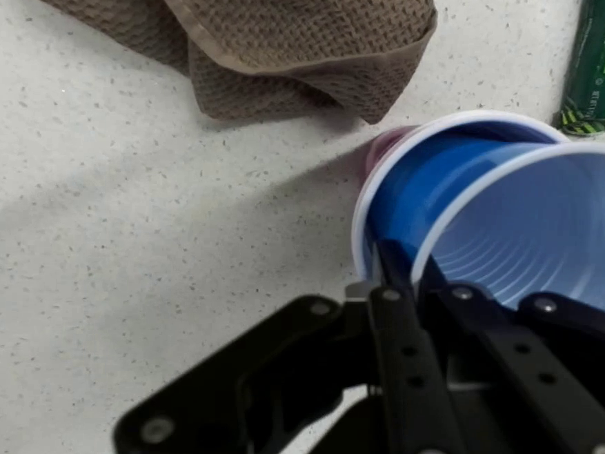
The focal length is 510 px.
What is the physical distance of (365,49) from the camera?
235mm

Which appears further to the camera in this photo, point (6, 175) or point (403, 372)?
point (6, 175)

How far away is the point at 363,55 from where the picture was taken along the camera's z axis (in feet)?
0.722

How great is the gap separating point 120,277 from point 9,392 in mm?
120

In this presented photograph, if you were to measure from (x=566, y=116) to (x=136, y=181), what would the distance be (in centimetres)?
25.5

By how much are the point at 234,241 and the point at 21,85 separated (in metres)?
0.144

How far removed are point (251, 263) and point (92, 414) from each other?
164 mm

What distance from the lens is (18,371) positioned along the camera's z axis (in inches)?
13.40

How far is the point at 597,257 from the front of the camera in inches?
7.03

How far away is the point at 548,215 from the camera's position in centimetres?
19.6

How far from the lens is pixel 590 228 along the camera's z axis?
179 millimetres

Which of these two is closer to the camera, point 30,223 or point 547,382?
point 547,382

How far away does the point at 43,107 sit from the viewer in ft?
0.895

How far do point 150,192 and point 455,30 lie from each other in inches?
7.74

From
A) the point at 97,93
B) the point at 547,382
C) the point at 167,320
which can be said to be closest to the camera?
the point at 547,382

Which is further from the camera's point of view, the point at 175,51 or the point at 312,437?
the point at 175,51

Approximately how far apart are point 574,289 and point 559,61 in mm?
167

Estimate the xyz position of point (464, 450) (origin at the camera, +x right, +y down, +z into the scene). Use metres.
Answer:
(0.024, 0.032, 0.073)

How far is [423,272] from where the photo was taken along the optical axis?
0.145 m

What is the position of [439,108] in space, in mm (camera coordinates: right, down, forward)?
(81, -70, 297)

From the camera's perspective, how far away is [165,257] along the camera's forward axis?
31.7 centimetres

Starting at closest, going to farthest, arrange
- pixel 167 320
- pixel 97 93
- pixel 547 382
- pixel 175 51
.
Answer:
pixel 547 382
pixel 175 51
pixel 97 93
pixel 167 320

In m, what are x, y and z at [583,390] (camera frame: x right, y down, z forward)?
(0.049, 0.028, 0.088)
